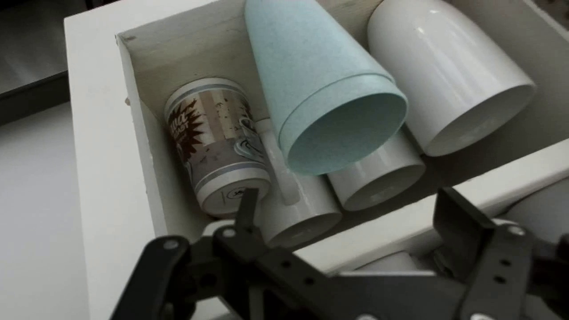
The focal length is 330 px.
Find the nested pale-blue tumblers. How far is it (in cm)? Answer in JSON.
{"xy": [318, 89], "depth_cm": 19.0}
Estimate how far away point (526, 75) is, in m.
0.256
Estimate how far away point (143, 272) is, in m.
0.094
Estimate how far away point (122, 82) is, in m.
0.231
